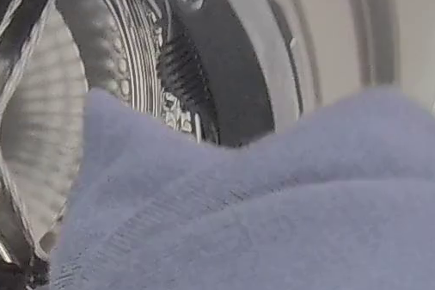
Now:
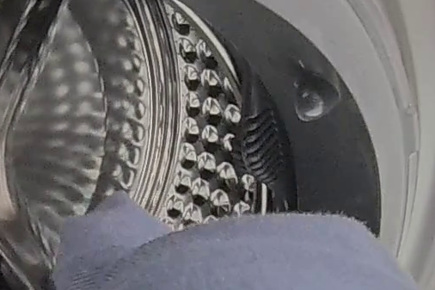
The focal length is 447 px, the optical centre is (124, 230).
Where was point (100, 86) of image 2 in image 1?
[83, 85]
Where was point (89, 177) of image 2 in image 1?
[73, 163]
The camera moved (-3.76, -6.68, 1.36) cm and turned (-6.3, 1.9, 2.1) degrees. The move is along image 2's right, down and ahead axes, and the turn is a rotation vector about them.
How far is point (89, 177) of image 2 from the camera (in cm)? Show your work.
Same point in image 1: (73, 163)
Lens distortion: small
Without the rotation = (73, 163) rotated by (6.3, -1.9, -2.1) degrees = (53, 114)
Parallax in y = 114 - 177 = -63 px
Pixels from centre = 114 - 230 = -116 px
Depth = (focal length * move down - pixels from centre * move ahead) / parallax = (447 * (-6.68) - (-116) * 1.36) / (-63) = (-2985.96 - (-157.76)) / (-63) = -2828.2 / (-63) = 44.9 cm
